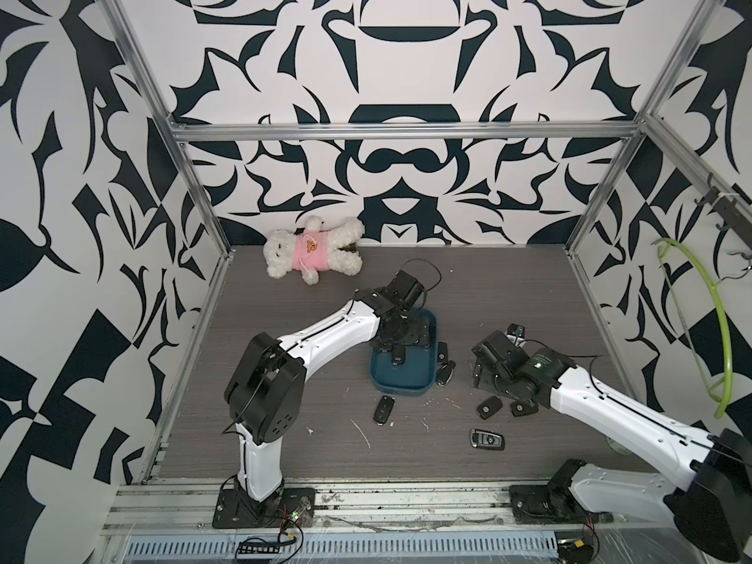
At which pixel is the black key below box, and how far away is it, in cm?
(383, 409), 86.8 cm
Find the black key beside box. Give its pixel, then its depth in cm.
(446, 370), 94.6 cm
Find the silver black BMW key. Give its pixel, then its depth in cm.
(480, 439), 82.8 cm
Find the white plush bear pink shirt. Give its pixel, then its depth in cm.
(311, 251), 110.1 cm
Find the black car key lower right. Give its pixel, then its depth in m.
(517, 408), 0.873 m
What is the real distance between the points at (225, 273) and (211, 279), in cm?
5.7
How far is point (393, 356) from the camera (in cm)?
95.4
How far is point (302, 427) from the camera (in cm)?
86.5
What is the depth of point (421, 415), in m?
0.879
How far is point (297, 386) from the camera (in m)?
0.473
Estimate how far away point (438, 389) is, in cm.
91.4
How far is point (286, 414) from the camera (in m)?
0.497
